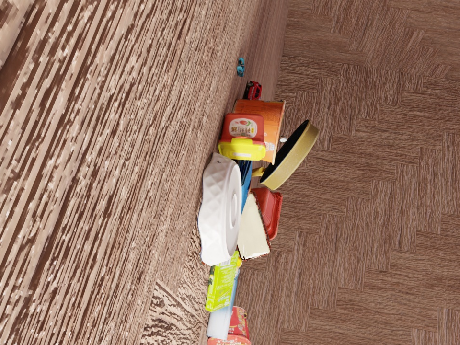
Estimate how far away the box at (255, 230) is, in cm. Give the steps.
Edges: (249, 192), (263, 255)
Real size parallel to the image plane ≈ 16.6 cm
Apparent size = √((263 − 249)² + (255 − 192)²) = 65 px
Focal length ≈ 440 px
Distance from the camera = focal length × real size ÷ apparent size = 440 × 16.6 ÷ 65 = 112.4 cm
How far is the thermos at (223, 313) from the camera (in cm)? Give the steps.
Edges: (236, 268), (222, 339)
Real size parallel to the image plane ≈ 21.5 cm
Apparent size = √((236 − 222)² + (339 − 268)²) = 72 px
Distance from the camera = focal length × real size ÷ apparent size = 440 × 21.5 ÷ 72 = 131.4 cm
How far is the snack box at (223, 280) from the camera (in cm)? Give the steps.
Edges: (235, 250), (224, 307)
Real size parallel to the image plane ≈ 15.2 cm
Apparent size = √((235 − 224)² + (307 − 250)²) = 58 px
Distance from the camera = focal length × real size ÷ apparent size = 440 × 15.2 ÷ 58 = 115.3 cm
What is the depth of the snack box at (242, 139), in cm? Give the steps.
Edges: (218, 144), (265, 144)
Real size parallel to the image plane ≈ 9.3 cm
Apparent size = 265 − 218 = 47 px
Distance from the camera = focal length × real size ÷ apparent size = 440 × 9.3 ÷ 47 = 87.1 cm
